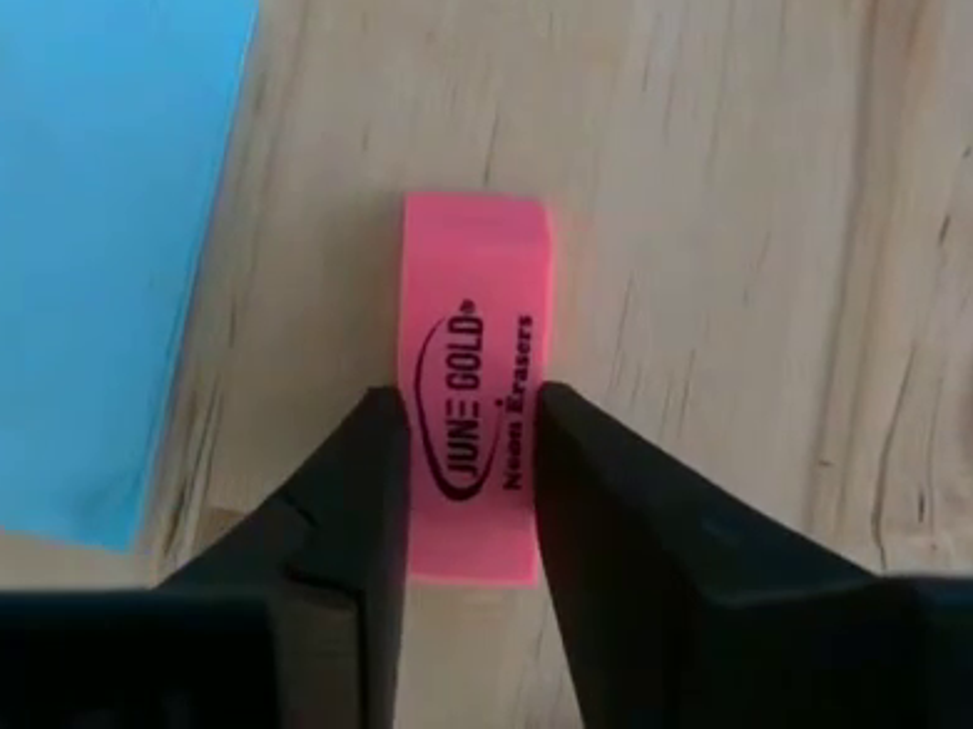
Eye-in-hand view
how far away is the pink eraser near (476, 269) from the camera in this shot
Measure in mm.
87 mm
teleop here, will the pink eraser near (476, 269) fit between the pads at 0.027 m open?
Yes
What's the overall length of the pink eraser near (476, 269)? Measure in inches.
1.7 in
